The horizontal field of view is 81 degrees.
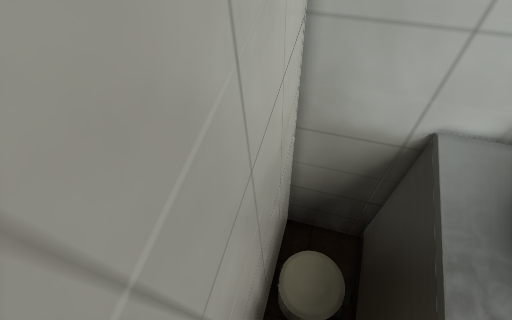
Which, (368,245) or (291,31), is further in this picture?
(368,245)

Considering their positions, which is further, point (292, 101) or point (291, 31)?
point (292, 101)

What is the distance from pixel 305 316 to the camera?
1.07m

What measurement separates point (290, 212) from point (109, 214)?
4.828 feet

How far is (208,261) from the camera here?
12.31 inches

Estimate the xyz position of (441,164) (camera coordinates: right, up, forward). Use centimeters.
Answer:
(47.4, -1.2, 76.5)

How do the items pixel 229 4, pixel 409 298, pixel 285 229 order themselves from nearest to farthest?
pixel 229 4 → pixel 409 298 → pixel 285 229

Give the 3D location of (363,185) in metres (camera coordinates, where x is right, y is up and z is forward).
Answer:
(0.415, -0.098, 1.154)

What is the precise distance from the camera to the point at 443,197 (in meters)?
0.72

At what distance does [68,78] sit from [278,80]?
416mm

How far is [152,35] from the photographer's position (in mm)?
141

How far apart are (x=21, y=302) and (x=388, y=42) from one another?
2.392 feet

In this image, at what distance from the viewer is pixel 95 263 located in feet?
0.44

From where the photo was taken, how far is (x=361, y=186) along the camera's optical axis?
116.4 centimetres

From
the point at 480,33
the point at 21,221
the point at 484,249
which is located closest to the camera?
the point at 21,221

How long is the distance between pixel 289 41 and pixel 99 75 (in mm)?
453

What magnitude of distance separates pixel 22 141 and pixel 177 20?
0.10m

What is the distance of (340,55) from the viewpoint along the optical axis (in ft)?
2.34

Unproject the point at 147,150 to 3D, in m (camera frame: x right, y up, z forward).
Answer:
(-0.057, 0.005, 0.157)

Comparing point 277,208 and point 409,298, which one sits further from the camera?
point 277,208

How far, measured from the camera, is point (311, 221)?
62.49 inches

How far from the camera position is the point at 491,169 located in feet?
2.46

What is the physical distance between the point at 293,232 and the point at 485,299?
105.2 centimetres
